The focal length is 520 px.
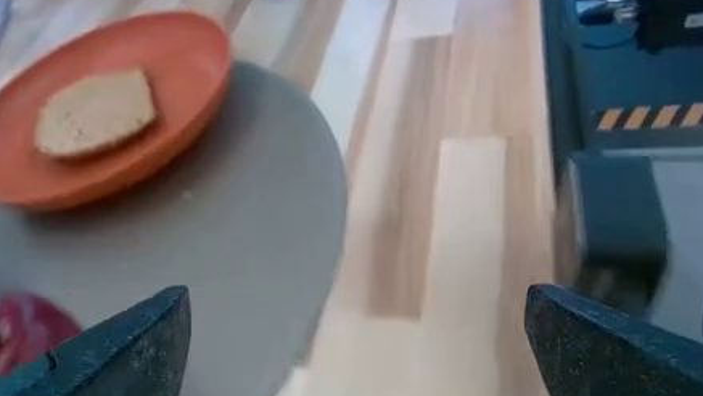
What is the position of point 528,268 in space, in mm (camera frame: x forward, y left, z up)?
(229, -76, -30)

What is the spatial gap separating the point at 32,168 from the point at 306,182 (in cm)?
19.7

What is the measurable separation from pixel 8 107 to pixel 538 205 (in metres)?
0.371

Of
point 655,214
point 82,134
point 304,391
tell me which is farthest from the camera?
point 82,134

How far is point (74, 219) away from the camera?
1.018ft

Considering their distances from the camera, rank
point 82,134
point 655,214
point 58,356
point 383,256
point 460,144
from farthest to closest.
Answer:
1. point 82,134
2. point 460,144
3. point 383,256
4. point 655,214
5. point 58,356

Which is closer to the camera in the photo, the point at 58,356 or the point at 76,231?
the point at 58,356

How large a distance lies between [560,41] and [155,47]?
0.949 feet

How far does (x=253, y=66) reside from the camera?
15.02 inches

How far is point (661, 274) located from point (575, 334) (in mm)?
93

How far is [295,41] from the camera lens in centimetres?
39.4

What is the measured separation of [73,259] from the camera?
287 millimetres

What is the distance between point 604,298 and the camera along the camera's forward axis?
0.172 metres

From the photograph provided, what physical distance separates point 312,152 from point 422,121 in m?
0.065

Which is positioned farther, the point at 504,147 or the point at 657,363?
the point at 504,147

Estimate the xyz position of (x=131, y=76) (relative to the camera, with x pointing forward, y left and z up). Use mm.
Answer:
(379, 165, 91)

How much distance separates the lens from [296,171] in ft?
0.979

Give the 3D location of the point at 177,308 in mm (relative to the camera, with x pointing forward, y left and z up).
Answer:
(93, 32, -20)

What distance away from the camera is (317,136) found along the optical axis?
315mm

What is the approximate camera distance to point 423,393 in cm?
20.1

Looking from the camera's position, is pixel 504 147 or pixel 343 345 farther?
pixel 504 147

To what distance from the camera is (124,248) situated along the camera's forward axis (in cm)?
28.4

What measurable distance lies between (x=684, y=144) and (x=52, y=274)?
1.365 meters
